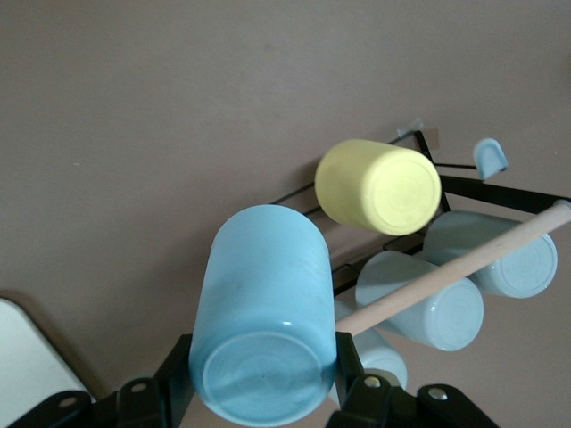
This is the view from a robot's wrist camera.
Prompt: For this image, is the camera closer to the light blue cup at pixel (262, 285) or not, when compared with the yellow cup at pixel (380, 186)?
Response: yes

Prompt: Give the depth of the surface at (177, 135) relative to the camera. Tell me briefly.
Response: Somewhere near 34.6 centimeters.

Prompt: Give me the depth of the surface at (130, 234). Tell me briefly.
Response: 35.8 centimeters, roughly.

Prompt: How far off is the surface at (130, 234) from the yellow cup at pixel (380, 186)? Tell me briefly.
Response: 26.5 centimeters or so.

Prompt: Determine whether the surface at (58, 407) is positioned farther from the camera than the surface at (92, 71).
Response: no

